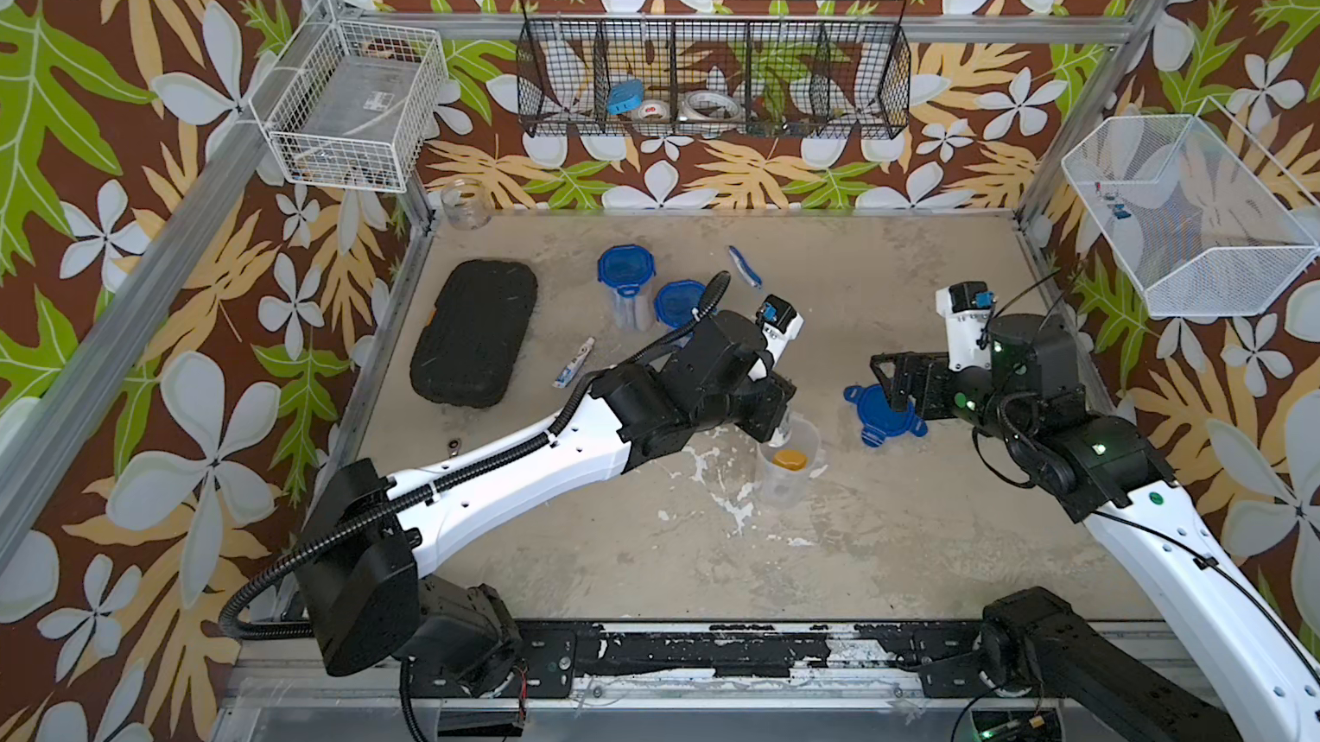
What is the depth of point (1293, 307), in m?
0.698
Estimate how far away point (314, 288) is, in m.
0.928
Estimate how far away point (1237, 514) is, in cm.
77.9
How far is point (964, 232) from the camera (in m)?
1.222
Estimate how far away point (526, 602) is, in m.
0.806
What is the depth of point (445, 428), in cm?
95.8
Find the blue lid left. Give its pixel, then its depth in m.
(625, 269), 0.978 m
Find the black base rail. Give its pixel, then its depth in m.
(625, 658), 0.767 m
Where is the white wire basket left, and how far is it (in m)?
(345, 100), 0.877 m
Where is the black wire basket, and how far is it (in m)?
(618, 67), 0.995 m
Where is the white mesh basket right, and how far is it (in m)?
(1203, 222), 0.832 m
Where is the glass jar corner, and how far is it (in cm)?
(467, 203), 123.7 cm
